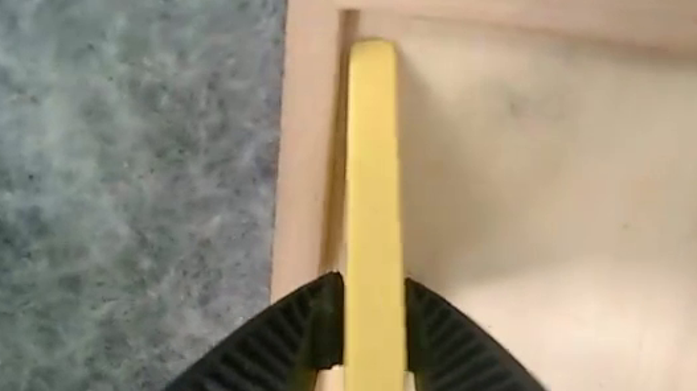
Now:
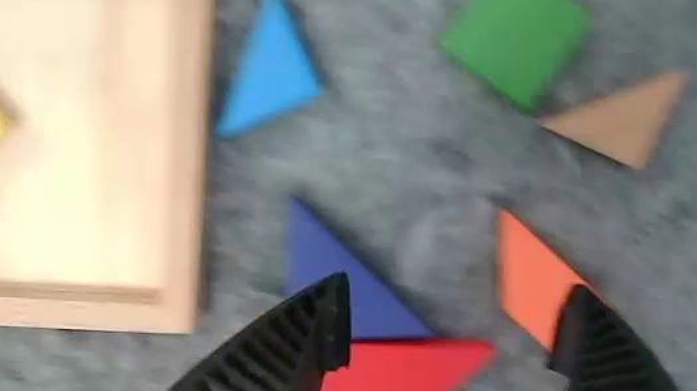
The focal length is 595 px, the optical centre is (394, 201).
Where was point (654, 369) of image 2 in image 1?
on the gripper
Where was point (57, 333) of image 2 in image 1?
out of view
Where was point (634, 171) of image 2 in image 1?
out of view
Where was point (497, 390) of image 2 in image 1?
out of view
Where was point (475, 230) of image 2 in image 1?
out of view
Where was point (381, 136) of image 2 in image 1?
out of view
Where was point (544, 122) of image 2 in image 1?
out of view
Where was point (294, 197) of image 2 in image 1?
out of view
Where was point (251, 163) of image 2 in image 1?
out of view
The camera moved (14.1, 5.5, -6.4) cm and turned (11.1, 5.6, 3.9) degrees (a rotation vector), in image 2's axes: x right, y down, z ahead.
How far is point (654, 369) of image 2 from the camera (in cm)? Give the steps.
In image 1: it moves with the camera, so can't triangulate
Estimated depth ≈ 10.0 cm
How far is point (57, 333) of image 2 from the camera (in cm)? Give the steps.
In image 1: out of view, so can't triangulate
Estimated depth ≈ 20.4 cm
